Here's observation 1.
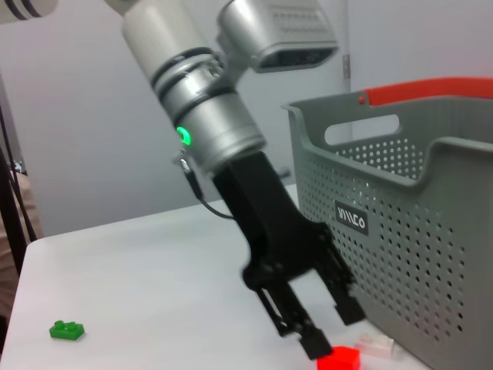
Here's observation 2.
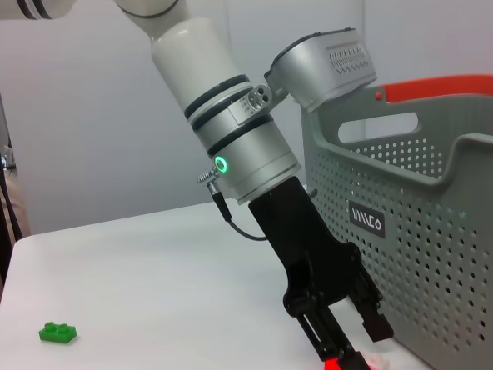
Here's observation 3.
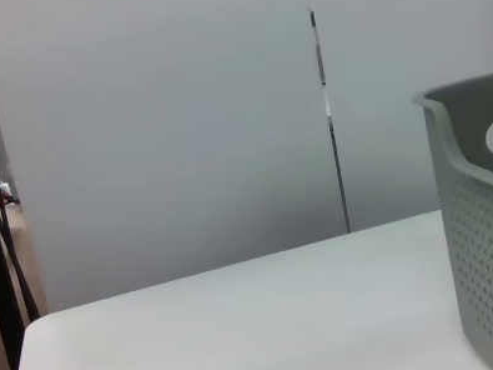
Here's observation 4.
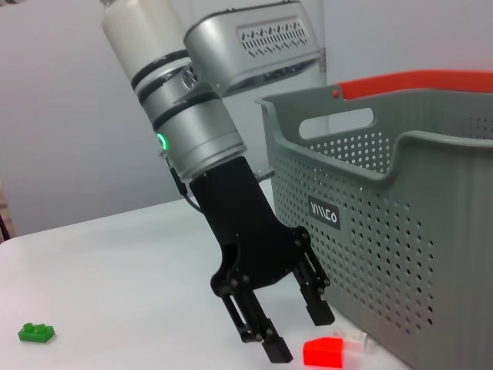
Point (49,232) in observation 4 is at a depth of 76.7 cm.
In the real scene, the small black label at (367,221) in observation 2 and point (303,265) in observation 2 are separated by 9.4 cm, point to point.
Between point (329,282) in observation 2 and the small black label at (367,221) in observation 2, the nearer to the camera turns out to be point (329,282) in observation 2.
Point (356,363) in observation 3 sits 60.0 cm from the camera.
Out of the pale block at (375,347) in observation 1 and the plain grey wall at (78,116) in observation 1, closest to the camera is the pale block.
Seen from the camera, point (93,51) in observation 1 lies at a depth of 86.1 cm.
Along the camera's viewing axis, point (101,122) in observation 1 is 89.8 cm out.
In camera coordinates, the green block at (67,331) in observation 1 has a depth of 48.4 cm.
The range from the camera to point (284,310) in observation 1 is 34.5 cm.
